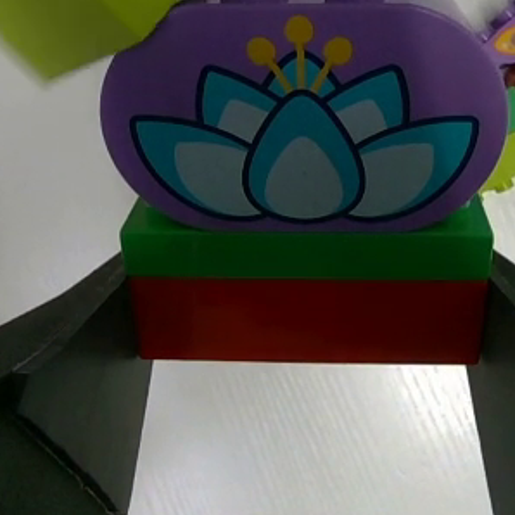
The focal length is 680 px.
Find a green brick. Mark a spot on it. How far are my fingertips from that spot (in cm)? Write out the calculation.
Where the fingertips would meet: pixel (307, 259), depth ≈ 14.9 cm
Green brick: pixel (159, 246), depth ≈ 11.5 cm
Ahead = object depth − fingertip depth = 11.5 − 14.9 = -3.4 cm
Right of the fingertips ≈ -2.4 cm
Down from the fingertips ≈ -0.7 cm
Straight-line distance = √(ahead² + right² + down²) = √((-3.4)² + (-2.4)² + (-0.7)²) = 4.2 cm
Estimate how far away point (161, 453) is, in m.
0.35
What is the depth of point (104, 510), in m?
0.11
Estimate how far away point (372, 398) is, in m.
0.35
